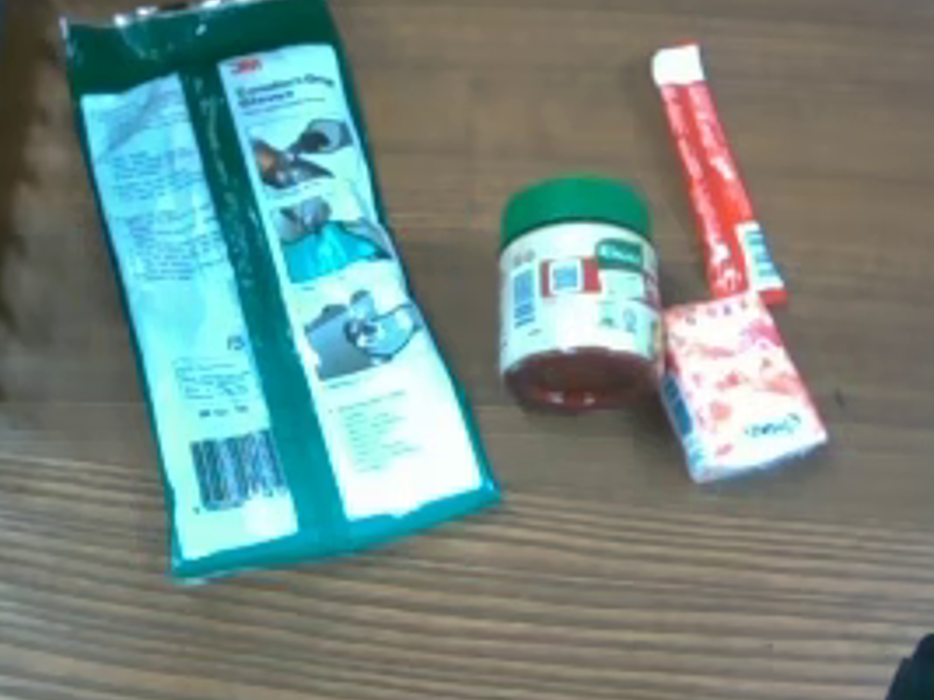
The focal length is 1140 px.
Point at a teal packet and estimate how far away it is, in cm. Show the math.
Location: (309, 407)
Edges: (126, 304), (393, 247)
Span in the image = √((393 - 126)² + (304 - 247)²) = 273 px
Actual span ≈ 12.3 cm
Distance = focal length × actual span / span in the image = 1140 × 12.3 / 273 = 51.4 cm
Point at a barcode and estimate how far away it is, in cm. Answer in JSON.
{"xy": [239, 467], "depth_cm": 47.3}
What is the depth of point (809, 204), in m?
0.560
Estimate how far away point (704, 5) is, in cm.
61.5
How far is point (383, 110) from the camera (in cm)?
57.7
